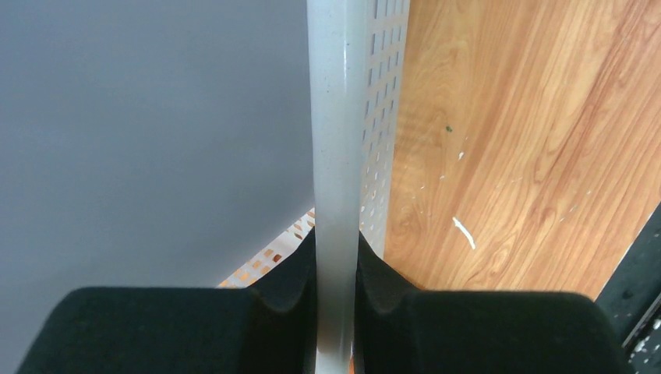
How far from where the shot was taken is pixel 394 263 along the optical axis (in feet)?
1.174

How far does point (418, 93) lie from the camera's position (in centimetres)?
30.1

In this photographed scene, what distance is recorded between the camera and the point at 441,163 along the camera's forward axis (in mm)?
306

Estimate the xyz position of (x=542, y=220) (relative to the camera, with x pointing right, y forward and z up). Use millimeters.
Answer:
(169, 273, -25)

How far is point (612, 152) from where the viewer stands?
0.239m

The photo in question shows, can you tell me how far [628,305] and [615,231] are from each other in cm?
6.3

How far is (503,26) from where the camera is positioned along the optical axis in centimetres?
25.5

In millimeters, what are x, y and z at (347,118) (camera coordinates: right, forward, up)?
(3, 85, 18)

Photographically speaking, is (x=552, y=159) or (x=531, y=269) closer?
(x=552, y=159)

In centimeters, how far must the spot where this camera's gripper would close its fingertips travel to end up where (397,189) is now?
19.7

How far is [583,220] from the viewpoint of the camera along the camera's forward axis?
25.8 cm

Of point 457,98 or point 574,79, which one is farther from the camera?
point 457,98

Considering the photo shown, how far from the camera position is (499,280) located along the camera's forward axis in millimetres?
303

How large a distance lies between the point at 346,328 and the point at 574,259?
0.808ft

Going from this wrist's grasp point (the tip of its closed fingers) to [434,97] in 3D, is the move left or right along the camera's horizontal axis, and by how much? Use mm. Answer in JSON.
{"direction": "right", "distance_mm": 87}

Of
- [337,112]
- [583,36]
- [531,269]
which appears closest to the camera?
[337,112]

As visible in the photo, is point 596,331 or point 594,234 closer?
point 596,331

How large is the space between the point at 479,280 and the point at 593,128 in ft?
0.516

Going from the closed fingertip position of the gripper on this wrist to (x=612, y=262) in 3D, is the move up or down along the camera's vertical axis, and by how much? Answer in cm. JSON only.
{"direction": "down", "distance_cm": 3.7}

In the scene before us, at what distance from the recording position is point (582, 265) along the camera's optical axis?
265 millimetres

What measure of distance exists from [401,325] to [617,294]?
12.32 inches

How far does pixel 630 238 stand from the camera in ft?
0.803

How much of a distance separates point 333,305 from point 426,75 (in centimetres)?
24.7

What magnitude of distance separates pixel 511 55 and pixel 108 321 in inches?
11.72

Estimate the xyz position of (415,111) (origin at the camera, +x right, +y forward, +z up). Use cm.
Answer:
(7.2, 30.7, 7.2)

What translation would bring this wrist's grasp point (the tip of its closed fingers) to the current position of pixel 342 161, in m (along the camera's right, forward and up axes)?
(0.002, -0.061, 0.026)

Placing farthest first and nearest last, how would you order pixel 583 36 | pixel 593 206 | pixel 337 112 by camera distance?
pixel 593 206 → pixel 583 36 → pixel 337 112
